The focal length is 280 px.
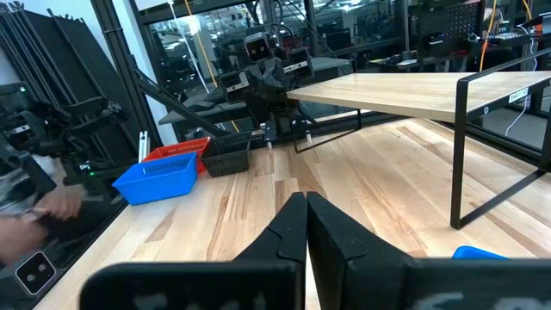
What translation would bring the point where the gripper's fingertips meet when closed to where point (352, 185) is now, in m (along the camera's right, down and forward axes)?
(0.112, 0.031, 0.373)

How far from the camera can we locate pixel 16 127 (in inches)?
24.58

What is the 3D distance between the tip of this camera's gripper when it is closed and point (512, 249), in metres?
0.310

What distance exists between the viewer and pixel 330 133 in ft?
2.497

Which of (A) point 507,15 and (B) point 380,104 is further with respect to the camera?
(A) point 507,15

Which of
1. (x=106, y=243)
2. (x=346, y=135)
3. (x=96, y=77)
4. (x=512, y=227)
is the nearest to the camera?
(x=512, y=227)

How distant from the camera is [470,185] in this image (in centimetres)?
41.4

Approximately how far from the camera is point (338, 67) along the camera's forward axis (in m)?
1.060

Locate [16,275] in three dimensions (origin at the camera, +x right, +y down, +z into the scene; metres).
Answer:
(-0.325, 0.145, 0.342)

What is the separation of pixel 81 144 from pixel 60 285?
1.681 ft

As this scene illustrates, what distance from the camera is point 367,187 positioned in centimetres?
47.0

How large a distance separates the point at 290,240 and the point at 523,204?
0.422 meters

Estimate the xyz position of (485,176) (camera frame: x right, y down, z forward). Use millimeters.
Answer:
(315, 31, 427)

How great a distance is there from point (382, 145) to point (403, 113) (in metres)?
0.280

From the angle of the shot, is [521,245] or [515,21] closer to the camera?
[521,245]

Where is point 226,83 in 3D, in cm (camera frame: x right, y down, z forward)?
(-11.0, -14.8, 56.6)

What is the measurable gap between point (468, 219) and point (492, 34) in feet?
8.743

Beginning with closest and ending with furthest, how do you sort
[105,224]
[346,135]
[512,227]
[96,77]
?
[512,227] → [105,224] → [346,135] → [96,77]

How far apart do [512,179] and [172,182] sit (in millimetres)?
581

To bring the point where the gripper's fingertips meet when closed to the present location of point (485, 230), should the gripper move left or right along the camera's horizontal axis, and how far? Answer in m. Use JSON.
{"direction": "right", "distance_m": 0.229}

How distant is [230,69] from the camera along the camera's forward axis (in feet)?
1.889

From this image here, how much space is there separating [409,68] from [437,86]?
1.991 m

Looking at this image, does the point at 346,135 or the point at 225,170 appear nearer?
the point at 225,170

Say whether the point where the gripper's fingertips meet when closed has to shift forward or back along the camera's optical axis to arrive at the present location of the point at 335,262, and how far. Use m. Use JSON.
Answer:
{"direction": "back", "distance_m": 0.042}

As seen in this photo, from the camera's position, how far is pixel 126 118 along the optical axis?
935 millimetres

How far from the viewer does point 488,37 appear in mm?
2190

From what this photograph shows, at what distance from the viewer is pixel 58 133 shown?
72.8 centimetres
